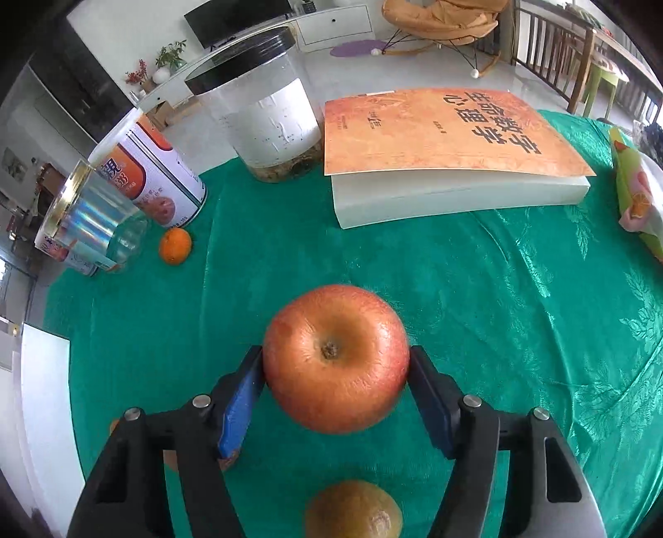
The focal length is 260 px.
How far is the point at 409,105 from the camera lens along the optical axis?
0.165 meters

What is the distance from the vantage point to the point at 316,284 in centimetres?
15.9

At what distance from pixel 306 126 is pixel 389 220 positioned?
9.5cm

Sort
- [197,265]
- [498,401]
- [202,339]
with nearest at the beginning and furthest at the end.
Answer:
[498,401] → [202,339] → [197,265]

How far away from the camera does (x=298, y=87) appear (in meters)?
0.136

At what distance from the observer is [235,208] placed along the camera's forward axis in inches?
7.99

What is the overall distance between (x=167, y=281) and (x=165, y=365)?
0.076m

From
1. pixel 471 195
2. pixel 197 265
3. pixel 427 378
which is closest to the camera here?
pixel 427 378

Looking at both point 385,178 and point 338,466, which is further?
point 385,178

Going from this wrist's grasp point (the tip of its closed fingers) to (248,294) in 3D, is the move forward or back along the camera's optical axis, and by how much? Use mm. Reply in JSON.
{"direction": "forward", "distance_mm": 39}

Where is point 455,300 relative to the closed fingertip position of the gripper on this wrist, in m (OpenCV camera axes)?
(0.067, -0.027, 0.006)

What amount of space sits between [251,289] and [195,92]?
0.494ft

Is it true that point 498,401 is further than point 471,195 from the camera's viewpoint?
No

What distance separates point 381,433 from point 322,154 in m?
0.204

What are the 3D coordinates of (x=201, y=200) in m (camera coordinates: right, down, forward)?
(-0.130, -0.082, 0.215)

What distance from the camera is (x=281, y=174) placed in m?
0.194

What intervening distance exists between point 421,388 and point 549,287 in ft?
0.376

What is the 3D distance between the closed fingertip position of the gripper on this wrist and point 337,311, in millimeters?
43

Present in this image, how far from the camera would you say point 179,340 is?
0.170 meters

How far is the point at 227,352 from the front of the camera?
0.515ft

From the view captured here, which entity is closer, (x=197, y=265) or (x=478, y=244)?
(x=478, y=244)

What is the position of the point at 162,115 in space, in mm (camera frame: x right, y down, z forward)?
(-1596, -1558, 1550)

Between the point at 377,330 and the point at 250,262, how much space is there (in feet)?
0.391

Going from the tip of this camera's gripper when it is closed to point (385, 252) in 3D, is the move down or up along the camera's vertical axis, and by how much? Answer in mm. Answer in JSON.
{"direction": "up", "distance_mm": 56}

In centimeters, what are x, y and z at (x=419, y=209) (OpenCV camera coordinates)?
(5.4, -4.8, 15.1)

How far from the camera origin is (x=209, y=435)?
5.9 centimetres

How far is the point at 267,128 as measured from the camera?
15.1 cm
